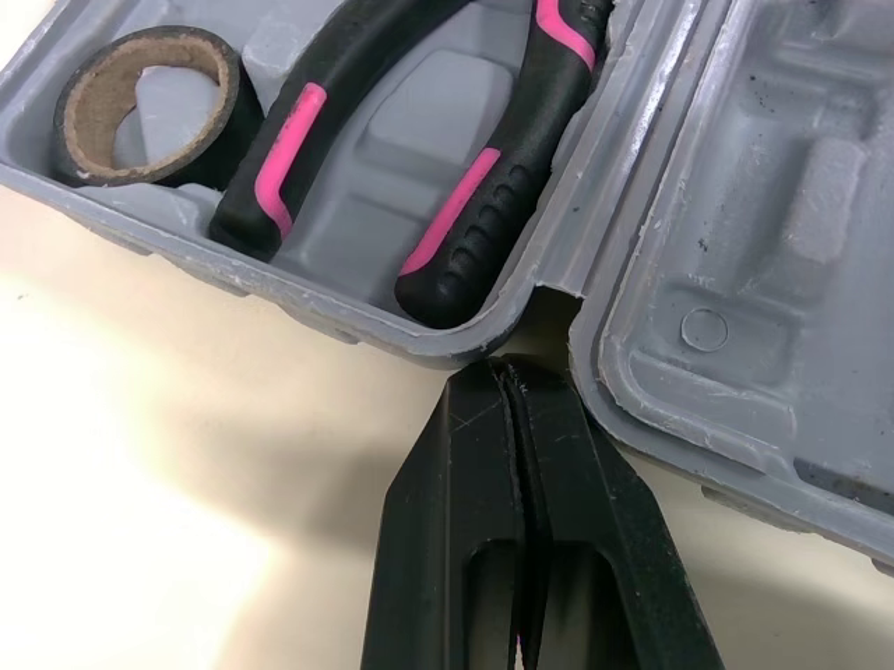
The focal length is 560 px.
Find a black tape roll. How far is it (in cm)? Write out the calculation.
Position in the image: (98, 98)
Edges: (57, 103), (260, 109)
Apparent size = sqrt((260 - 57)^2 + (109 - 103)^2) = 203 px
Real size: about 4.7 cm
Distance = focal length * real size / apparent size = 560 * 4.7 / 203 = 13.0 cm
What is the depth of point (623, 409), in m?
0.08
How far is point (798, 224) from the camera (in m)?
0.10
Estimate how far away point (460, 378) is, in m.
0.09
